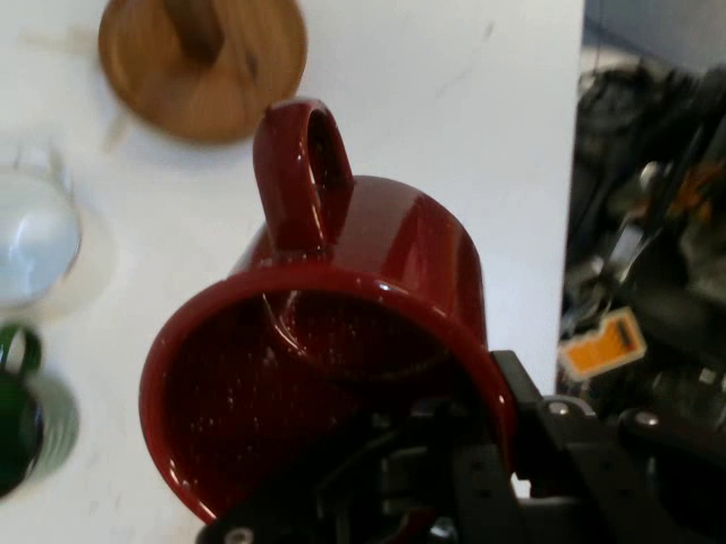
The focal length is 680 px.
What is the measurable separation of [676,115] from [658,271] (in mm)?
190

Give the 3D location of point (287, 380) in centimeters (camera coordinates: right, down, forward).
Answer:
(-2.4, 3.5, 21.7)

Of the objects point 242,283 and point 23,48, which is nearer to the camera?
point 242,283

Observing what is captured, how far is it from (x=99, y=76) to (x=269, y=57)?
12.8cm

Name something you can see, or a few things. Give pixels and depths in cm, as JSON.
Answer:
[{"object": "mug", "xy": [330, 362], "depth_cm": 22.5}]

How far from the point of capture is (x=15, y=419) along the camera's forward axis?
411 millimetres

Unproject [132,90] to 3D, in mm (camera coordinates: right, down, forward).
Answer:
(-163, -128, 488)

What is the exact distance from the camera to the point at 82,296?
1.597 feet

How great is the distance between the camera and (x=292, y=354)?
0.734 feet

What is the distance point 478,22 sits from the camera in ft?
1.711

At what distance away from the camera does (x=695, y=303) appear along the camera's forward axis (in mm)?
815

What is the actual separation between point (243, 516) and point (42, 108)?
47.4 cm

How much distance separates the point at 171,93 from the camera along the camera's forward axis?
491 millimetres

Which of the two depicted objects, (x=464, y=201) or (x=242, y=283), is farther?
(x=464, y=201)

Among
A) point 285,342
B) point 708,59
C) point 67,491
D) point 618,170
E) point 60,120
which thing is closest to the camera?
point 285,342

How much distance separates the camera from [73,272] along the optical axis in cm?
48.9

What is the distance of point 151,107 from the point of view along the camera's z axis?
488 millimetres

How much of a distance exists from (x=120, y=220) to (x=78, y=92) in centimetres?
10.2
